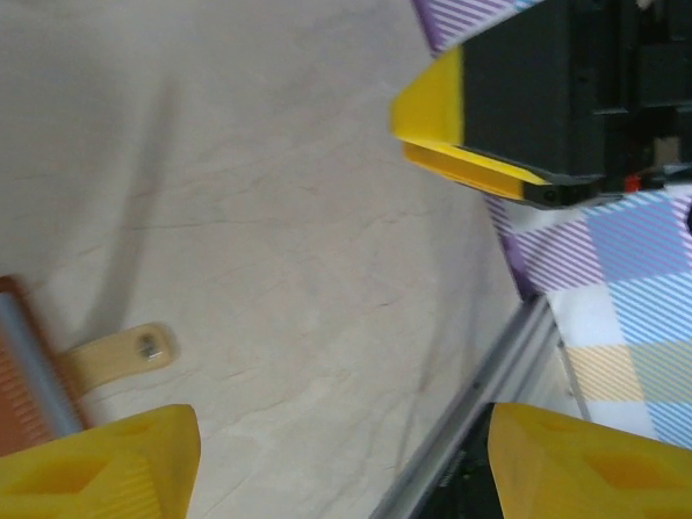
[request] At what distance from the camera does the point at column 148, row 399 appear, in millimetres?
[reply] 229
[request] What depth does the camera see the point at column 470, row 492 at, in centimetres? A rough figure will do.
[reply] 37
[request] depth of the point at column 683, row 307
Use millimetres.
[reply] 534
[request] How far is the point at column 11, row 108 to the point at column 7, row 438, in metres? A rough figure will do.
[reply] 0.15
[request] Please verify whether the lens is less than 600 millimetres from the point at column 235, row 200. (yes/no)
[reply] yes
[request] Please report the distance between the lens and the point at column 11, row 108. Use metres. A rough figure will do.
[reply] 0.21
